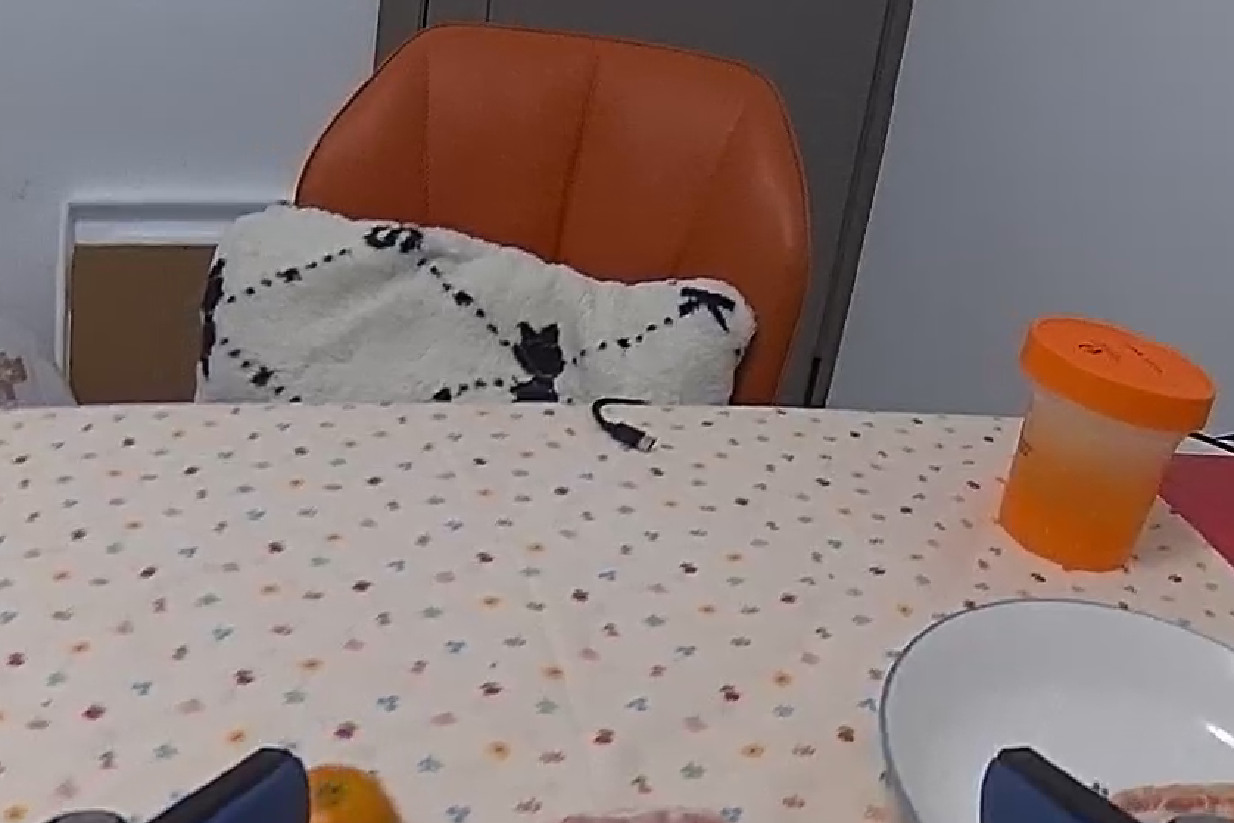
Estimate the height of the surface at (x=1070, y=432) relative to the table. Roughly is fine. The surface at (x=1070, y=432) is 7 centimeters above the table.
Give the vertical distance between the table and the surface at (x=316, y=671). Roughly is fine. Relative to the table, the height of the surface at (x=316, y=671) is 0 centimeters.
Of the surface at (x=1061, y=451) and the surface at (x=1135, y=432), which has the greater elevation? The one that's higher is the surface at (x=1135, y=432).
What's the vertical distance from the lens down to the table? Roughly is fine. The camera is 25 centimeters above the table.
